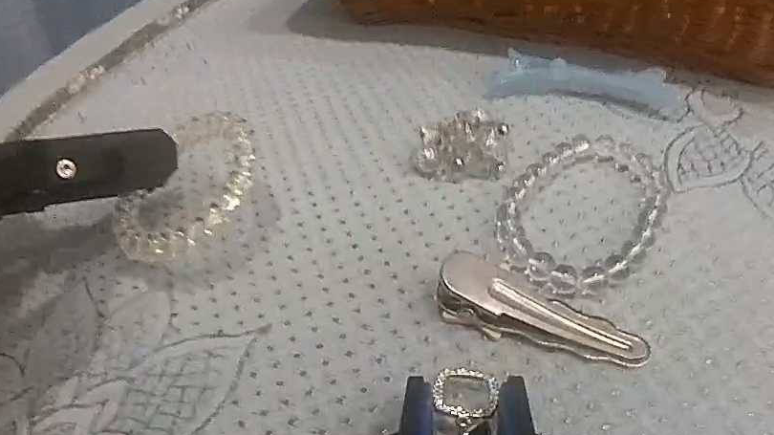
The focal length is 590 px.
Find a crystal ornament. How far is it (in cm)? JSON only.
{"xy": [461, 148], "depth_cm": 20.8}
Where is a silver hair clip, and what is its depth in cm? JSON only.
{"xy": [537, 311], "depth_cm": 14.5}
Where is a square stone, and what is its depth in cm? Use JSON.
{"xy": [465, 416], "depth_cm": 12.8}
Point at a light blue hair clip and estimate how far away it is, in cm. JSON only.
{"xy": [585, 81], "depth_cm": 22.3}
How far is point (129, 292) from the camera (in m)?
0.168
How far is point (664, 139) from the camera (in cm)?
20.7
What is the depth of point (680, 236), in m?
0.171
